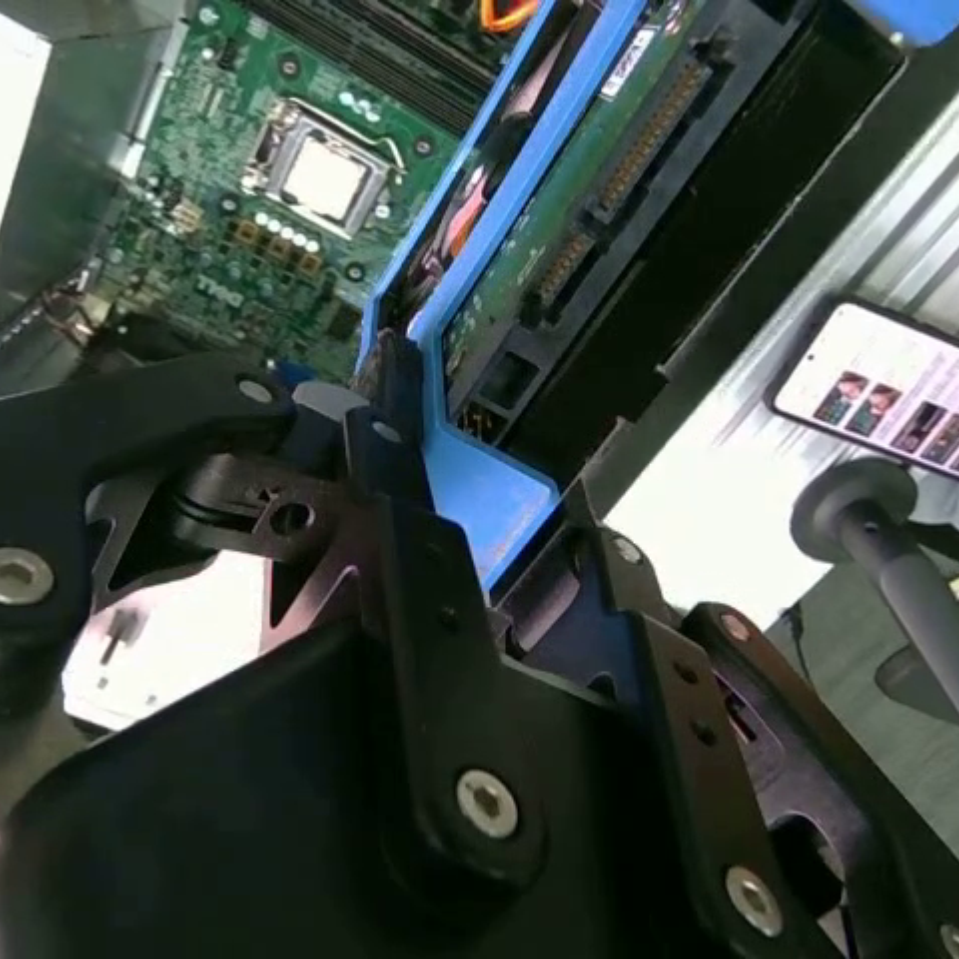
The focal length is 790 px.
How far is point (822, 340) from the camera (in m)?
0.456
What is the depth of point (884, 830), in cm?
8.9
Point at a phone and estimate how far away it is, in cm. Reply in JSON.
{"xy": [878, 380], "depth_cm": 47.0}
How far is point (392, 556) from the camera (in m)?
0.086
